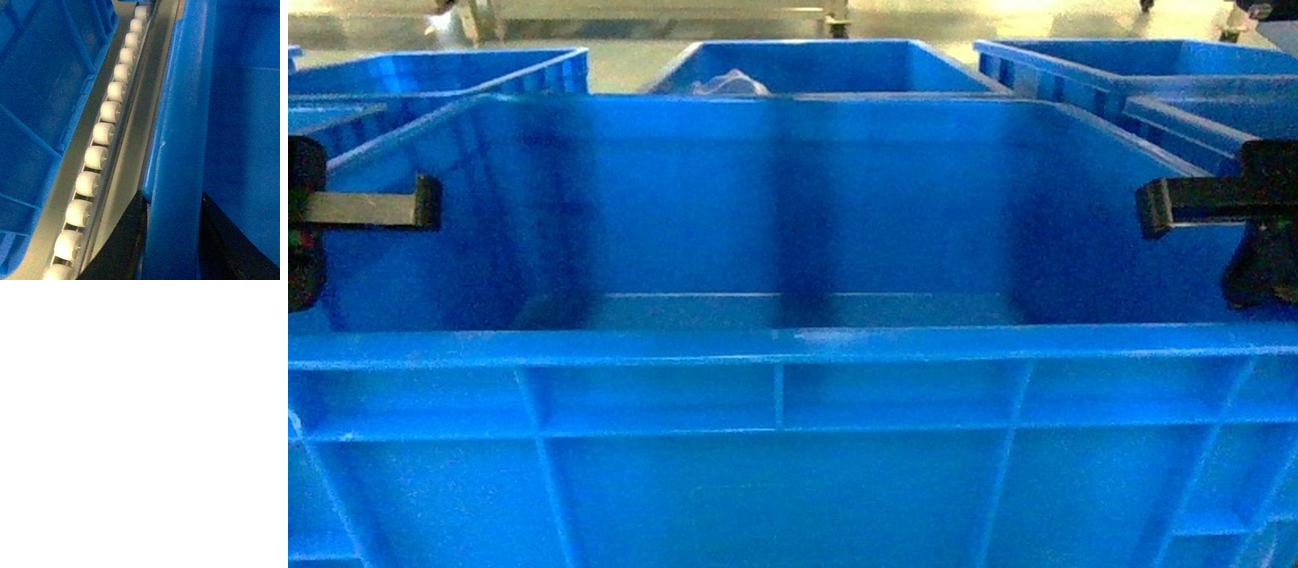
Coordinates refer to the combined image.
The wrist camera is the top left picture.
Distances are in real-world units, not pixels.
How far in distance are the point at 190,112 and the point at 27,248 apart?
10.28 inches

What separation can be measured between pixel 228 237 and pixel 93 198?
227 millimetres

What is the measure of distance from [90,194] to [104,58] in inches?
8.92

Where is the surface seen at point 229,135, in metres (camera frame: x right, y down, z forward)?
(0.095, -0.005, 0.249)

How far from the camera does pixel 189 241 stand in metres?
0.07

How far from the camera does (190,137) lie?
79 millimetres

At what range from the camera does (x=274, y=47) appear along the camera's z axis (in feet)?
0.80

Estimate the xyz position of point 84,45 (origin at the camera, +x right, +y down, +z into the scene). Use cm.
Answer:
(-7.8, -13.5, 34.0)

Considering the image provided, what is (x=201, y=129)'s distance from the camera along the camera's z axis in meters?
0.08

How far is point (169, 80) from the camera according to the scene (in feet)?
0.30

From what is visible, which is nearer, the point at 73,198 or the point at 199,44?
the point at 199,44

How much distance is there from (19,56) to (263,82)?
0.838 ft

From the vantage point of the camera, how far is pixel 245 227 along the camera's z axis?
0.21 m

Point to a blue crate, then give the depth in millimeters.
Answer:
(21, 117), 230 millimeters

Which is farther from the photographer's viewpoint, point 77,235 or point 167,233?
point 77,235

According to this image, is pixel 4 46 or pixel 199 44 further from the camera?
pixel 4 46

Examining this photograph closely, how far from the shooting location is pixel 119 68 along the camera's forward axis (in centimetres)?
34.8

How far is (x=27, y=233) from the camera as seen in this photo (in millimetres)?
261
